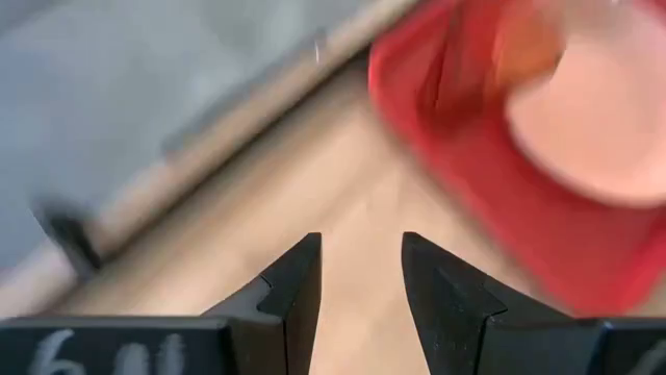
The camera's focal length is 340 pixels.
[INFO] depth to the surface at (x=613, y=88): 39.6cm
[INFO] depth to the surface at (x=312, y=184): 32.5cm
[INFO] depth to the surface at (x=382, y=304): 30.2cm
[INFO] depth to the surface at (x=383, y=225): 32.2cm
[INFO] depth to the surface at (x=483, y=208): 31.7cm
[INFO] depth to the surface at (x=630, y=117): 38.7cm
